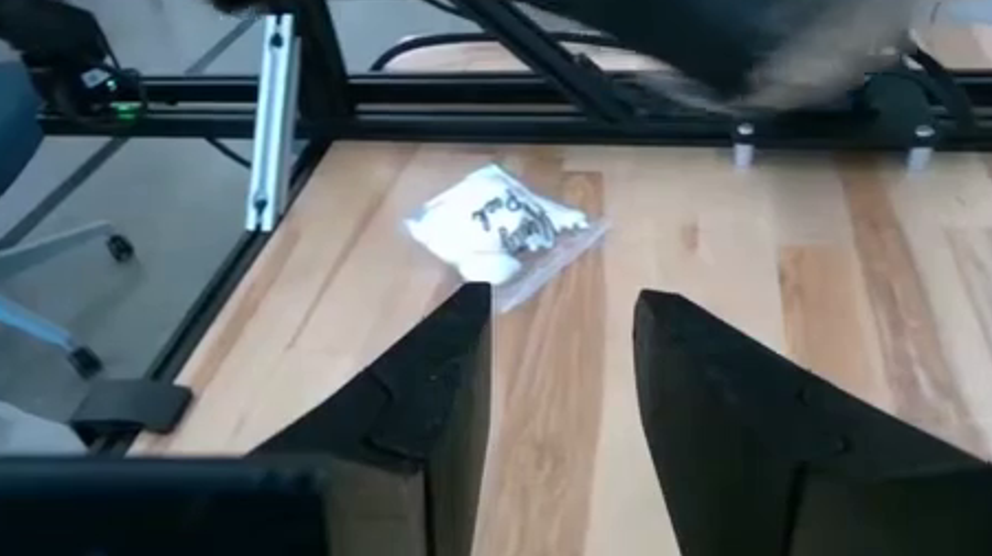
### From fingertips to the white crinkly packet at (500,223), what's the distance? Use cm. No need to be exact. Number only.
32

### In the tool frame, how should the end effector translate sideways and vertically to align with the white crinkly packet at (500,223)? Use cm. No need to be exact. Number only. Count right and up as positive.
(-1, -11)

